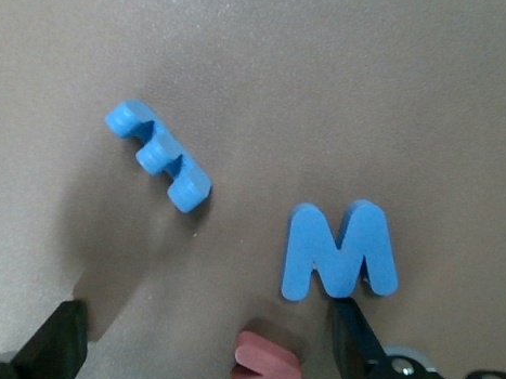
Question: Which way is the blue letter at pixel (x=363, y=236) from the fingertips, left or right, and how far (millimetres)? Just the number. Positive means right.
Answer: 51

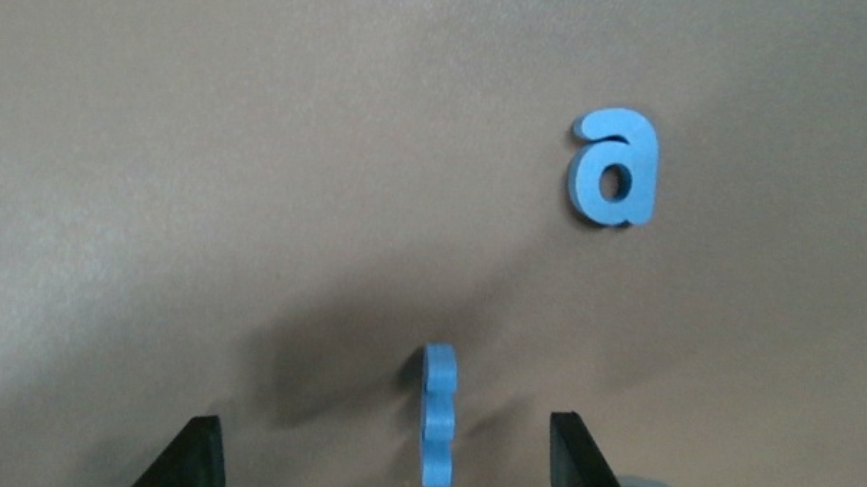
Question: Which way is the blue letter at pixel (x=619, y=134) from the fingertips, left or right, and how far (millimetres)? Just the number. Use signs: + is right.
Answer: 66

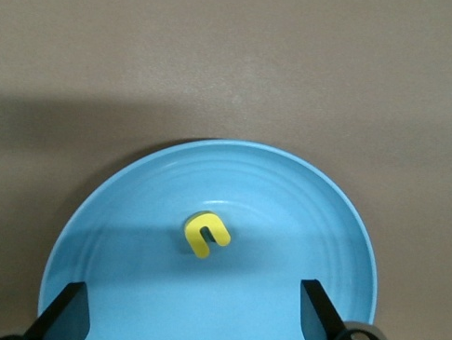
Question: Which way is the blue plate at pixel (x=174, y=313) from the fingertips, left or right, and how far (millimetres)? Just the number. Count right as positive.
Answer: -16

